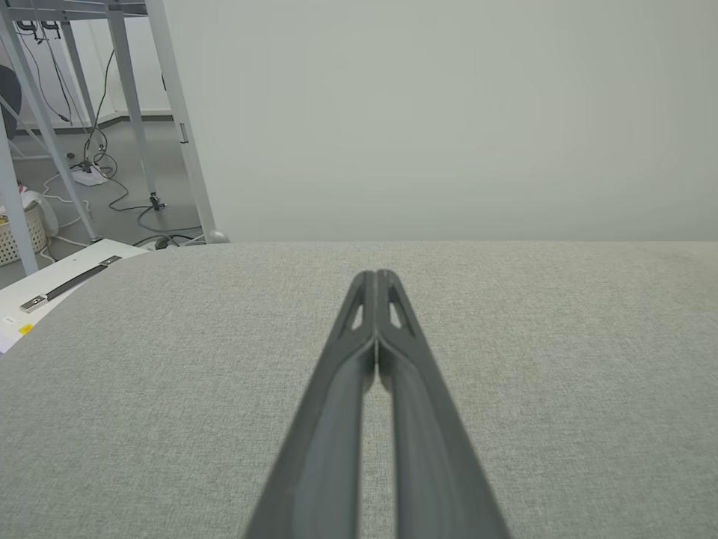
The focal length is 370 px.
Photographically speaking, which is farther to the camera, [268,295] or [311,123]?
[311,123]

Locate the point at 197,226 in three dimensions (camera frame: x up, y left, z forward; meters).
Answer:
(0.141, 0.525, 1.189)

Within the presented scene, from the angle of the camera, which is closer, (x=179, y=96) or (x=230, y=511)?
(x=230, y=511)

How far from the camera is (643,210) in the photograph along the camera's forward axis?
589 mm

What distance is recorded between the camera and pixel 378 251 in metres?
0.409

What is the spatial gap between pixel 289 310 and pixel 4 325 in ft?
1.847

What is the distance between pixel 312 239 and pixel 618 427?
1.776 feet

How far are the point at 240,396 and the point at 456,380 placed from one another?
0.146 meters

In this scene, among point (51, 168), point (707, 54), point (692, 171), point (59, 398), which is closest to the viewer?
point (59, 398)

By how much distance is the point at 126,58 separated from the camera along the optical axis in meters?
1.109

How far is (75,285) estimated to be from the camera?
2.159ft

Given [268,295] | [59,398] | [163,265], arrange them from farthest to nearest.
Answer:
[163,265] → [268,295] → [59,398]

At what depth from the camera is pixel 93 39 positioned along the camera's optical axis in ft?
6.551

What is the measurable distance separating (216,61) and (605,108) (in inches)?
22.40

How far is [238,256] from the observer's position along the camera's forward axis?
0.409 metres

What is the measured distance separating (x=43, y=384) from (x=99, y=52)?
8.518 ft

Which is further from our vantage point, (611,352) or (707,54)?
(707,54)

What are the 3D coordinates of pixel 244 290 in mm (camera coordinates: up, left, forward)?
(-20, 107, 344)

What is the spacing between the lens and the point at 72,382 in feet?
0.865

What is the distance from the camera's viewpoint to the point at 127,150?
194.1 centimetres

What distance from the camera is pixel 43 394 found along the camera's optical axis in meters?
0.256

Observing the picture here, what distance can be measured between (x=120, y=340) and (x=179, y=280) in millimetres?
85

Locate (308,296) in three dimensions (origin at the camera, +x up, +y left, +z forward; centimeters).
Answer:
(-2.5, 4.6, 33.4)
